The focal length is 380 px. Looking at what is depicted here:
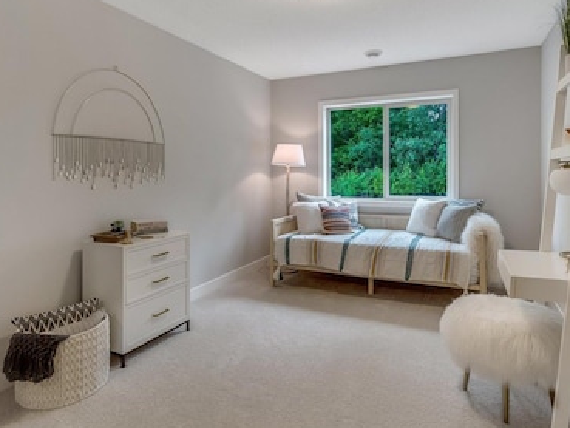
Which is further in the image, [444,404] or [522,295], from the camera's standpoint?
[444,404]

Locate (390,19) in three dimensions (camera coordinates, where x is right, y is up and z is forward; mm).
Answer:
(834, 1564, 2879)

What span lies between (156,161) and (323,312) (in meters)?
1.87

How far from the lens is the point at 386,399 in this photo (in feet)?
6.93

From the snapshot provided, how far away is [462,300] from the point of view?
2.15 meters

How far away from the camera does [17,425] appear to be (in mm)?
1884

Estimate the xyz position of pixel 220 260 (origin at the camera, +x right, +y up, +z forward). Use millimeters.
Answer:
(-671, -443, 3944)

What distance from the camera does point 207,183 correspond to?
3.69 metres

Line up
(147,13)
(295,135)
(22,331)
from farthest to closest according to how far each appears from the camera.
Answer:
(295,135), (147,13), (22,331)

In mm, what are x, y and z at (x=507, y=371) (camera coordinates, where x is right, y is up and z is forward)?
(981, -679, 1800)

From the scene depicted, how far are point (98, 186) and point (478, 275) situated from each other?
3092 mm

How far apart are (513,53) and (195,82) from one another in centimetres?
318

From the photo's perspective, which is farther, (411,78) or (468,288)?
(411,78)

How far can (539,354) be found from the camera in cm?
176

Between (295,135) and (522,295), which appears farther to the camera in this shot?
(295,135)

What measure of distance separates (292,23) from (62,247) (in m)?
2.36

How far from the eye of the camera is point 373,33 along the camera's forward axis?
10.4 feet

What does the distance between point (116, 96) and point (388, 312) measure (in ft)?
9.07

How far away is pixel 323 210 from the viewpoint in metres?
4.09

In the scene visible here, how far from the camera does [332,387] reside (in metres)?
2.22

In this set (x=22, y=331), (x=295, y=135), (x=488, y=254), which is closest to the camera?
(x=22, y=331)

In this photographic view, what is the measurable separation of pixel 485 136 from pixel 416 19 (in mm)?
1640

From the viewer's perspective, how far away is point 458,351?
1.94 meters
